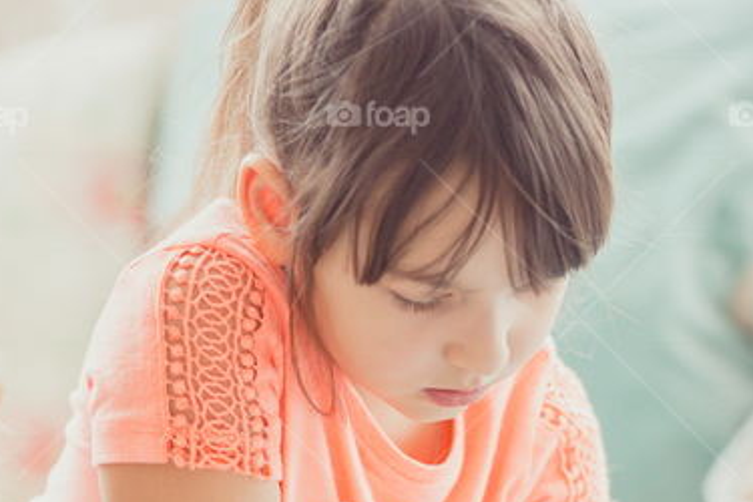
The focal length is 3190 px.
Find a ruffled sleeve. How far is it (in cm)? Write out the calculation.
Location: (191, 364)
Edges: (181, 466), (201, 241)
Apparent size = √((201 − 181)² + (466 − 241)²) = 226 px
Real size ≈ 9.2 cm
Distance from the camera = focal length × real size / apparent size = 3190 × 9.2 / 226 = 129.9 cm
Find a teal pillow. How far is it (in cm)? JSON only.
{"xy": [667, 213], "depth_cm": 211.4}
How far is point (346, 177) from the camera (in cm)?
125.5
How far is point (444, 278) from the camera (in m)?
1.25
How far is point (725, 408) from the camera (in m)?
2.10
